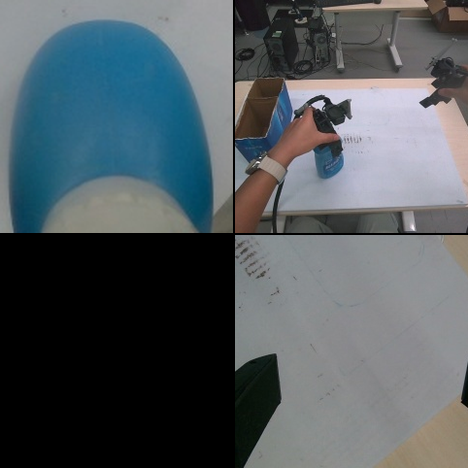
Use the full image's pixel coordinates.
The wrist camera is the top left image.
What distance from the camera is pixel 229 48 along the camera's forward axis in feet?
0.79

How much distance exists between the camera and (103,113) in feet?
0.24

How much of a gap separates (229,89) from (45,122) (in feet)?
0.64

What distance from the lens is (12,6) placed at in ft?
0.72

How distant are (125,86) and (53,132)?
2.0 cm

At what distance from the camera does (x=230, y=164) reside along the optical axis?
0.26m

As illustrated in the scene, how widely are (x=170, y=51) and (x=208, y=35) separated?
3.0cm

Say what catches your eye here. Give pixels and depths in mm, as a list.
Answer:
- bottle [109, 109]: 75 mm

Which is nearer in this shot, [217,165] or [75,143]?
[75,143]

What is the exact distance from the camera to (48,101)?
0.259 feet

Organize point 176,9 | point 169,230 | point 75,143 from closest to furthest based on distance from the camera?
point 169,230
point 75,143
point 176,9

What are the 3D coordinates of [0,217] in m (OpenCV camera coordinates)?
(-0.091, 0.080, 0.247)

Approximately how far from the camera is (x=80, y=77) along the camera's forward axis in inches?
3.12

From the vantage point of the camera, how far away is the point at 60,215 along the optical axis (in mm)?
59

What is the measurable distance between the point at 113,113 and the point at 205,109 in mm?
183

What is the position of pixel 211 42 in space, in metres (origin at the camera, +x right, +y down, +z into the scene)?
(0.065, -0.051, 0.238)

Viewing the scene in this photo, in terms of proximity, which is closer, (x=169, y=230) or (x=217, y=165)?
(x=169, y=230)

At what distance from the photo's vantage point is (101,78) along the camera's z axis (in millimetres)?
78
